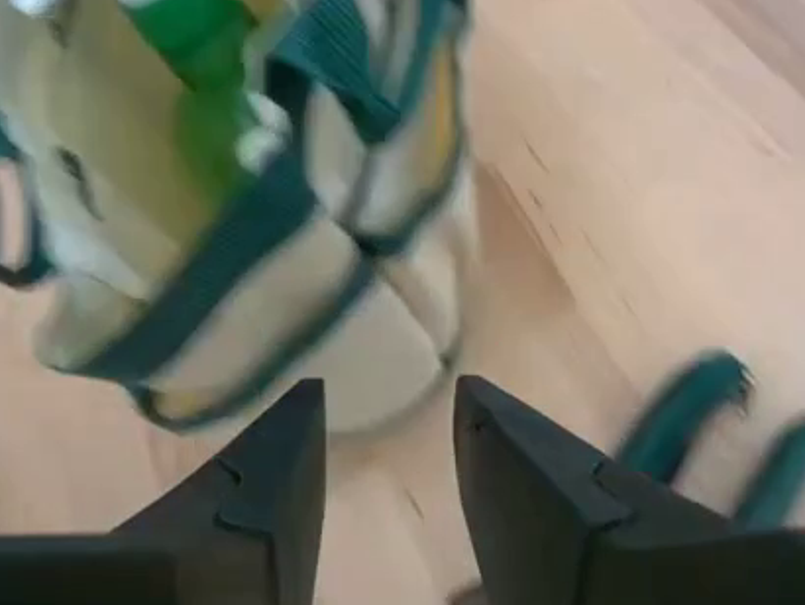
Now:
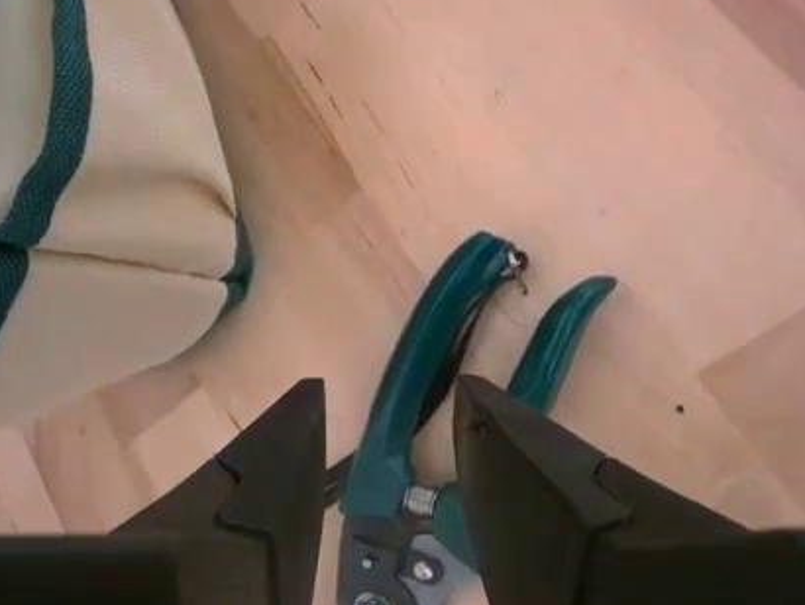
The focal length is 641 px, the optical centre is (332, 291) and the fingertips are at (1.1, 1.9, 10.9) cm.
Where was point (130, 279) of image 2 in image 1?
[406, 321]
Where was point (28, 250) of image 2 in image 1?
[379, 262]
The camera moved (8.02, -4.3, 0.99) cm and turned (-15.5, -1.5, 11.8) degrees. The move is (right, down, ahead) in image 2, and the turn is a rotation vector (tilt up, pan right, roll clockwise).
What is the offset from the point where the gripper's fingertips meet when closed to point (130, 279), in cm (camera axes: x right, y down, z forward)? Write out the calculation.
In image 1: (406, 321)
Lens distortion: small
Corrected for the turn = (406, 321) rotated by (15.5, 1.5, -11.8) degrees = (412, 128)
Disparity in x = 412 - 130 = 282 px
Pixels from centre = 412 - 332 = 80 px
Depth = (focal length * move right - pixels from centre * move ahead) / disparity = (641 * 8.02 - 80 * 0.99) / 282 = (5140.82 - 79.2) / 282 = 5061.62 / 282 = 17.9 cm
Right of the camera = (x - centre x) * depth / focal length = (130 - 332) * 17.9 / 641 = -5.6 cm
Down from the camera = (y - centre y) * depth / focal length = (279 - 291) * 17.9 / 641 = -0.3 cm
Offset = (right, down, depth) - fingertips = (-5.6, -0.3, 17.9) - (1.1, 1.9, 10.9) = (-6.7, -2.2, 7.0) cm
If I closed now, would that point be between the fingertips? no
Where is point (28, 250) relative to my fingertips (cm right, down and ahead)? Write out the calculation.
In image 1: (379, 262)
Lens distortion: small
Corrected for the turn = (379, 262) rotated by (15.5, 1.5, -11.8) degrees = (373, 71)
Disparity in x = 373 - 28 = 345 px
Pixels from centre = 373 - 332 = 41 px
Depth = (focal length * move right - pixels from centre * move ahead) / disparity = (641 * 8.02 - 41 * 0.99) / 345 = (5140.82 - 40.59) / 345 = 5100.23 / 345 = 14.8 cm
Right of the camera = (x - centre x) * depth / focal length = (28 - 332) * 14.8 / 641 = -7.0 cm
Down from the camera = (y - centre y) * depth / focal length = (250 - 291) * 14.8 / 641 = -0.9 cm
Offset = (right, down, depth) - fingertips = (-7.0, -0.9, 14.8) - (1.1, 1.9, 10.9) = (-8.1, -2.8, 3.9) cm
If I closed now, would that point be between the fingertips? no
